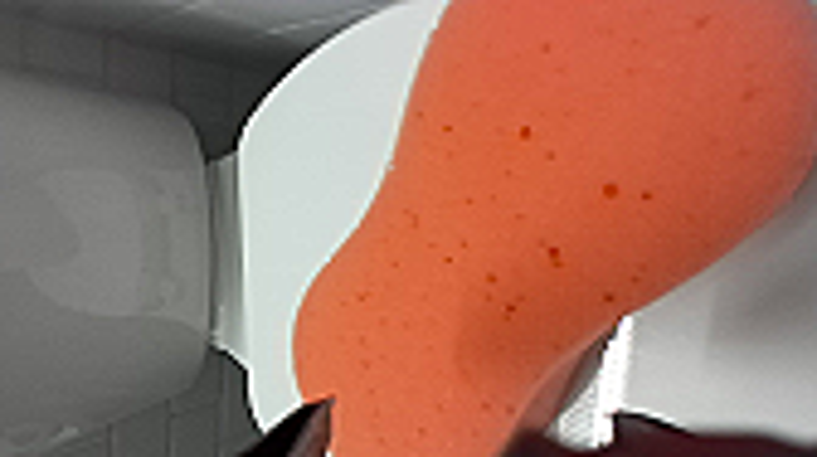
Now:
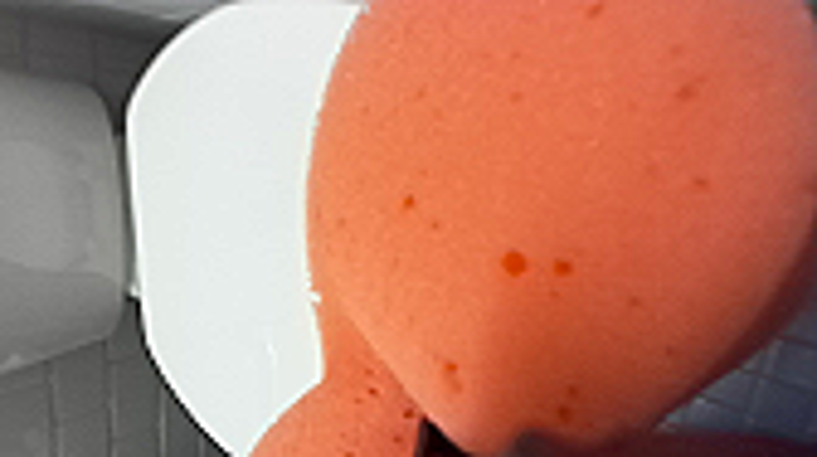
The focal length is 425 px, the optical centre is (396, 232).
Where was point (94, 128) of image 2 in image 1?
[184, 157]
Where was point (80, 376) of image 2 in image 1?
[139, 432]
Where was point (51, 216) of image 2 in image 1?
[133, 256]
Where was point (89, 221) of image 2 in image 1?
[173, 261]
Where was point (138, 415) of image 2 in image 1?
out of view
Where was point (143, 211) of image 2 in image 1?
[245, 251]
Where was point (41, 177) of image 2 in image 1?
[125, 211]
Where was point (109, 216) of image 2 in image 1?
[193, 255]
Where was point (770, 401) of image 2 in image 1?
out of view
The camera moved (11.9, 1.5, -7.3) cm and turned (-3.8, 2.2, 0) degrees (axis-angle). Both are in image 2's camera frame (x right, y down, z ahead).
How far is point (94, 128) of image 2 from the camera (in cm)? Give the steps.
In image 1: (184, 157)
Lens distortion: small
Corrected for the turn = (184, 157) rotated by (3.8, -2.2, 0) degrees = (160, 126)
Parallax in x = 160 − 94 = 66 px
Pixels from centre = 160 − 396 = -236 px
Depth = (focal length × move right − pixels from centre × move ahead) / parallax = (425 × 11.9 − (-236) × (-7.3)) / 66 = (5057.5 − 1722.8) / 66 = 3334.7 / 66 = 50.5 cm
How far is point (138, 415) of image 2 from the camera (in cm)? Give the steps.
In image 1: out of view, so can't triangulate
Depth by eye ≈ 77.2 cm
